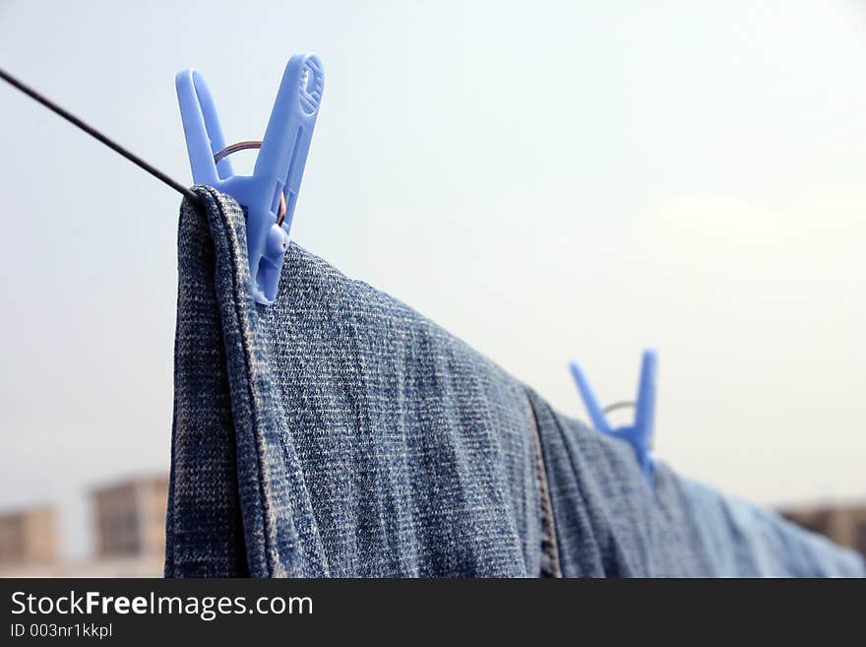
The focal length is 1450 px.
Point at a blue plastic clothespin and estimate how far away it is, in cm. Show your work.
Position in the image: (270, 161)
Edge pixels: (266, 304), (289, 60)
Size in pixels = √((289 − 266)² + (304 − 60)²) = 245 px
Physical size ≈ 7.2 cm
Distance = focal length × physical size ÷ size in pixels = 1450 × 7.2 ÷ 245 = 42.6 cm
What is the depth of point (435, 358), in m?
0.53
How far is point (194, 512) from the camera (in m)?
0.39
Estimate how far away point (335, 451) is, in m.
0.44
